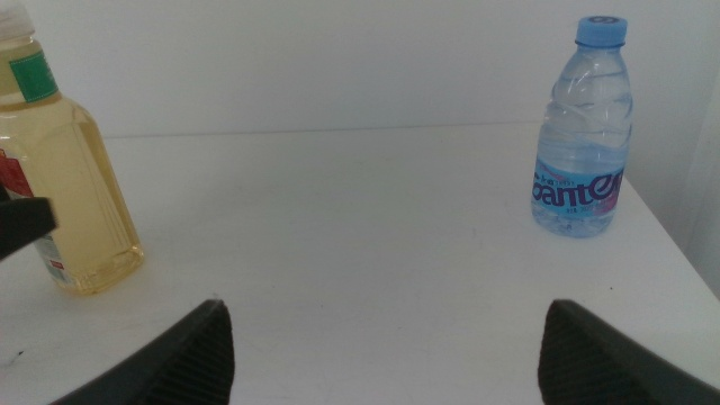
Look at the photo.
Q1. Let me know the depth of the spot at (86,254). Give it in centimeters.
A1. 37.2 centimeters

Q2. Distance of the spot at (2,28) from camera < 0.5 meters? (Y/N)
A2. Y

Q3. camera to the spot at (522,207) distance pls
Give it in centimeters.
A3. 46.3 centimeters

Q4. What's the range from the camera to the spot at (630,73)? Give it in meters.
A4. 0.575 meters

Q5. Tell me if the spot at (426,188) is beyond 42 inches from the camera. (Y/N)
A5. N

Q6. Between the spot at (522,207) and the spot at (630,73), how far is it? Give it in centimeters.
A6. 24.4 centimeters

